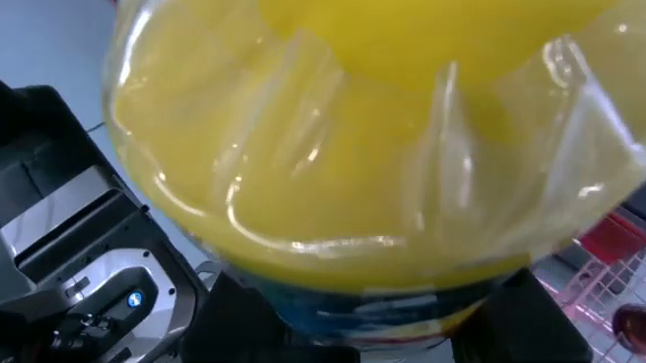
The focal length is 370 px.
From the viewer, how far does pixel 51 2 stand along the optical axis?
207.3 centimetres

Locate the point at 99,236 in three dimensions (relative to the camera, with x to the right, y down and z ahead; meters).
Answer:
(-0.272, 0.067, 0.458)

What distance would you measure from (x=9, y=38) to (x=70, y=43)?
491mm

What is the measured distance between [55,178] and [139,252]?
15.8 cm

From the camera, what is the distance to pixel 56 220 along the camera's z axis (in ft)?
1.487

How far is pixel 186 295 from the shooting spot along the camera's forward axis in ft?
1.385

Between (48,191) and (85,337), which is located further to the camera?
(48,191)

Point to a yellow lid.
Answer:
[401,129]

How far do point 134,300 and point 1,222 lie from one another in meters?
0.194

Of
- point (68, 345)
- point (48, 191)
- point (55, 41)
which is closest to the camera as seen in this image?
point (68, 345)

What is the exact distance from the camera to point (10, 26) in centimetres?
207.8

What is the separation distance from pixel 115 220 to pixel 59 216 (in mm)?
62

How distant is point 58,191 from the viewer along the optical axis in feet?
1.549

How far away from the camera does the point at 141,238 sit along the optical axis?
45.5cm

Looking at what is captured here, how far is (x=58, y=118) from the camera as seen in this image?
20.90 inches

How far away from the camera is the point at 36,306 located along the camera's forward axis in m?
0.380

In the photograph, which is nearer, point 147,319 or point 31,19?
point 147,319

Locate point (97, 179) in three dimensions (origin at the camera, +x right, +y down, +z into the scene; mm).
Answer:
(-290, -2, 484)
